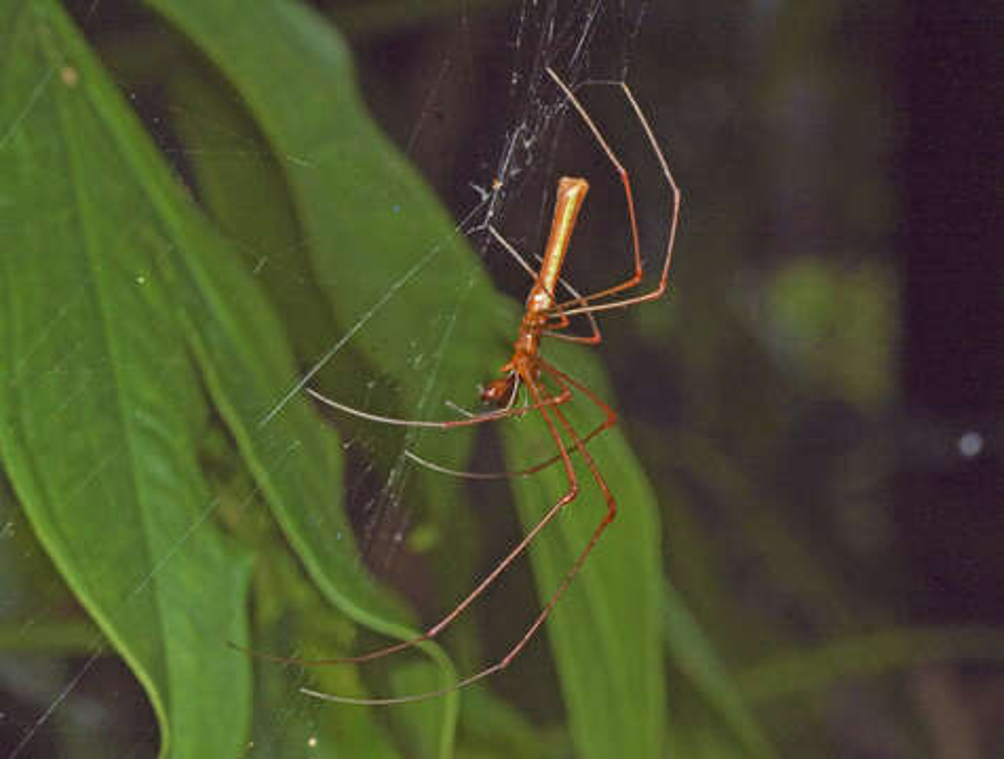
the spider, width
Use cm. Format: JSON
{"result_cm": 1.5}
what length is the spider
Use cm. Format: JSON
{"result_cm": 3.2}
What's the camera's distance to the spider? Use cm. Format: JSON
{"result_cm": 8.7}
